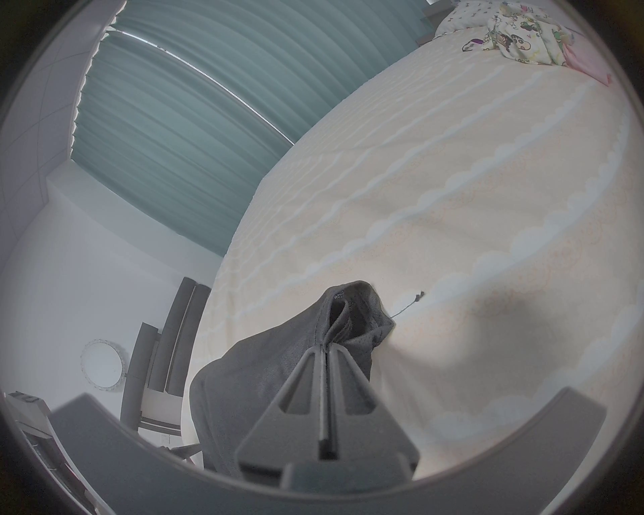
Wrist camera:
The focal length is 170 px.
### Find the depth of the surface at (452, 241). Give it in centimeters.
Approximately 10.1 cm.

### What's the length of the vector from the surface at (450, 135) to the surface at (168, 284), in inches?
Approximately 91.5 in.

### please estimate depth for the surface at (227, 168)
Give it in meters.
Approximately 1.357 m.

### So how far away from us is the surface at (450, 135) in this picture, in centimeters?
Approximately 13.8 cm.

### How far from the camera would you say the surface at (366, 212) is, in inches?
Approximately 7.0 in.

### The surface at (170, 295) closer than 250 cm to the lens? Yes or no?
Yes.

